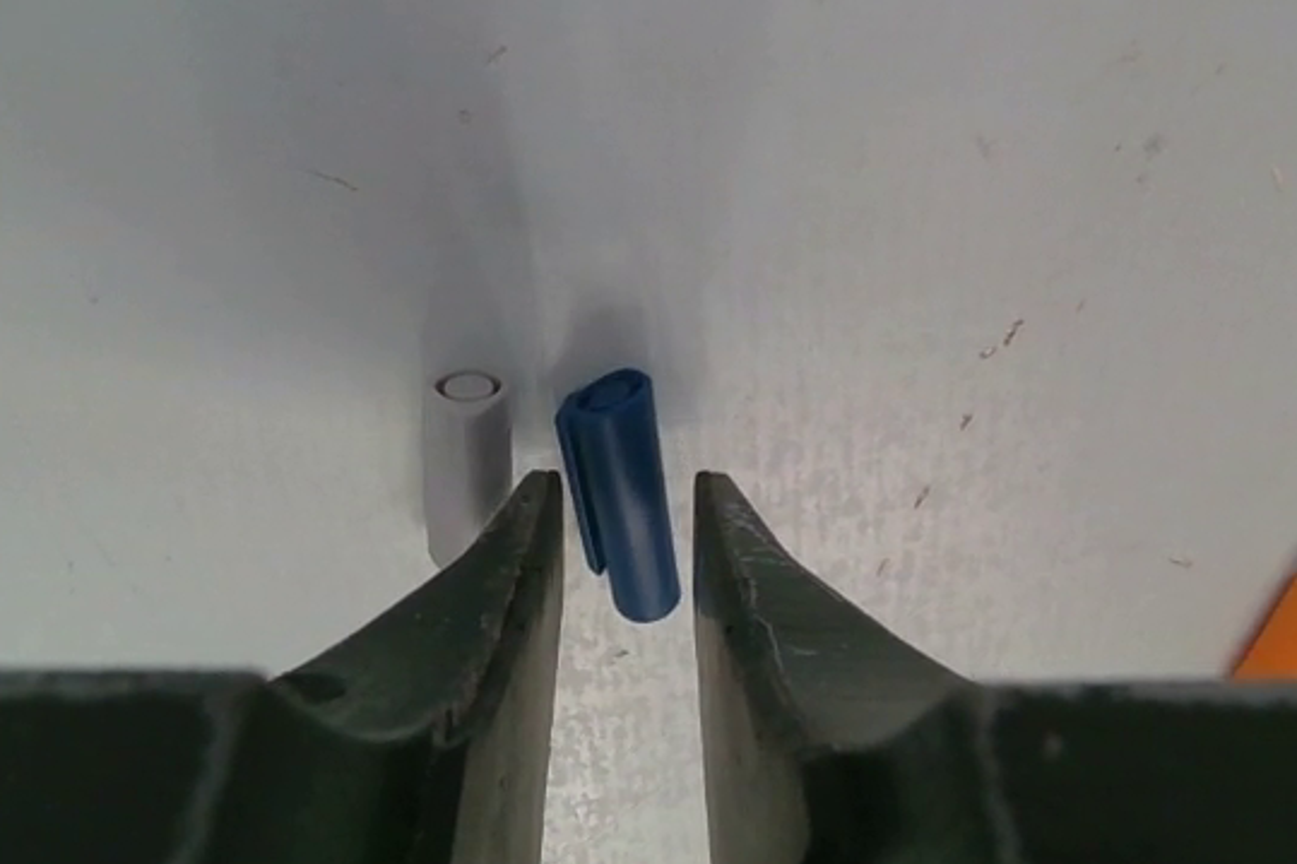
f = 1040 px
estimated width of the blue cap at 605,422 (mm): 14
